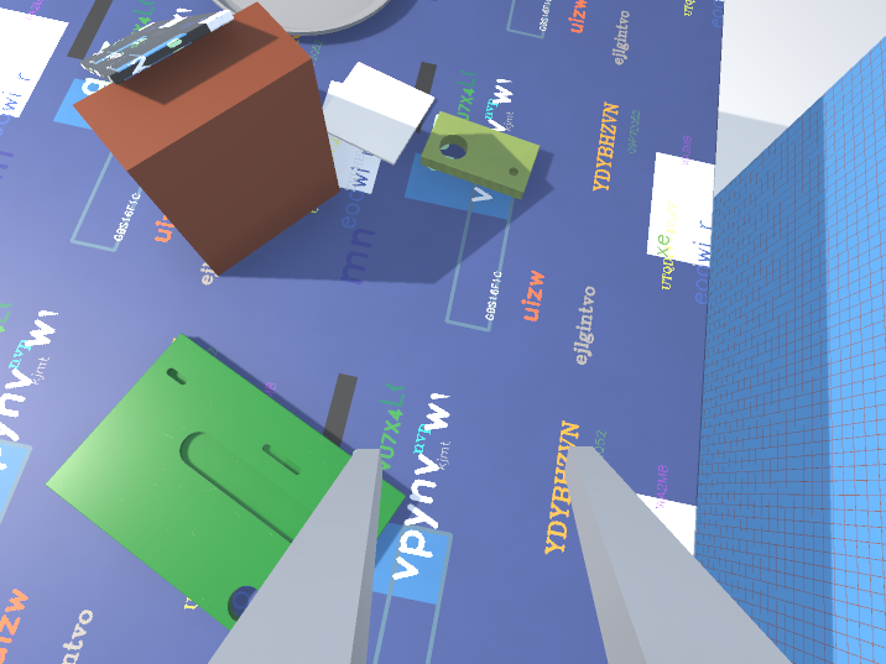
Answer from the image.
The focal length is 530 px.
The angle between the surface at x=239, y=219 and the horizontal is 90 deg.
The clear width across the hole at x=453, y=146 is 0.022 metres.
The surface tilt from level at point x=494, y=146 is 0 deg.
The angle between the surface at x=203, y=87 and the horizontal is 0 deg.
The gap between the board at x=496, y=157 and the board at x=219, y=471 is 0.210 metres.
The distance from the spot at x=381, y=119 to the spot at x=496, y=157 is 0.098 metres.
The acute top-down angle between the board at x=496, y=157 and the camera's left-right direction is 19 deg.
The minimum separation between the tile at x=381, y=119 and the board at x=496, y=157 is 0.012 metres.
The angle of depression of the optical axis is 73 deg.
